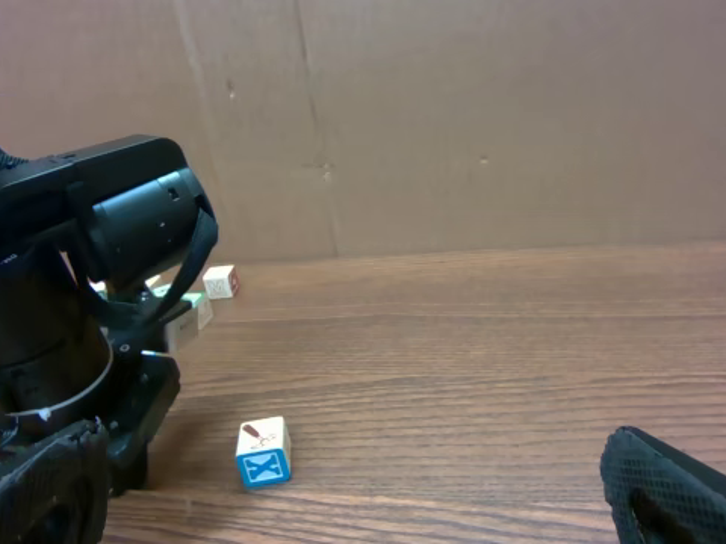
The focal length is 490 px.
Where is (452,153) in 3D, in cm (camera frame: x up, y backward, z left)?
(13.9, -57.4, -10.6)

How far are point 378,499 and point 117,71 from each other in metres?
0.58

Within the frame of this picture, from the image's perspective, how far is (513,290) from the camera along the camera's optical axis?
515 mm

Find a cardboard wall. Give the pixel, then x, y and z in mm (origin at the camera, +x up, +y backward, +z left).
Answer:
(495, 123), at (169, -552, -150)

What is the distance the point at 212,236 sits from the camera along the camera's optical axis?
0.25 m

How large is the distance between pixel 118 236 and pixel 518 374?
30.6 cm

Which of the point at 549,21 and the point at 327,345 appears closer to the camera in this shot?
the point at 327,345

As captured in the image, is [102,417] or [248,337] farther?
[248,337]

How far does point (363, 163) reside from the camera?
59.7cm

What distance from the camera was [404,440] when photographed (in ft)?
1.13

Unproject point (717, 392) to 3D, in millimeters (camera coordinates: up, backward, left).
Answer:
(-86, -344, -253)

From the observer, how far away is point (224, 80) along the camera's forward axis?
58.2 cm

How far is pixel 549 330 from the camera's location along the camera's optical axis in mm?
441

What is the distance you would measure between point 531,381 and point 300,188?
1.230ft

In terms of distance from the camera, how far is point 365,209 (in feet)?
2.04

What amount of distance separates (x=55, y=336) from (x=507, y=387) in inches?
11.89

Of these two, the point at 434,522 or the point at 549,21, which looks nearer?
the point at 434,522

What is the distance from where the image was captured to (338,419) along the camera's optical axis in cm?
37.3
